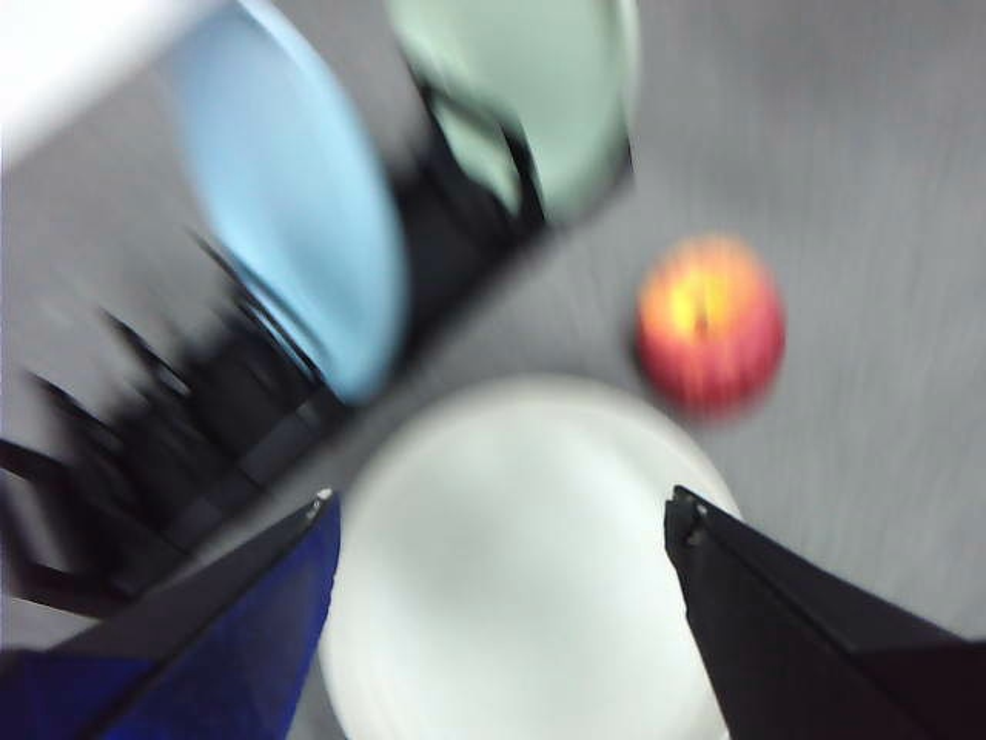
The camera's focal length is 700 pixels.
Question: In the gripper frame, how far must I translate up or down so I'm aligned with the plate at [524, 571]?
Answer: 14.0 cm down

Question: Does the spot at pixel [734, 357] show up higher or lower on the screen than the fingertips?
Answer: Higher

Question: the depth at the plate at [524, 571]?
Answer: About 34.1 cm

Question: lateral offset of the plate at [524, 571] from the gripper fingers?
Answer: 0.8 cm right

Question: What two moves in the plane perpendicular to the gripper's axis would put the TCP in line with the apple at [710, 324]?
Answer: 10.0 cm right, 2.8 cm down

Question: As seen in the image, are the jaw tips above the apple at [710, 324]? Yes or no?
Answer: No

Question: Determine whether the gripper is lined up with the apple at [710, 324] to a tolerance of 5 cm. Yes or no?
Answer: No

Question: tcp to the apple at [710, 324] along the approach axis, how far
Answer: About 22.4 cm

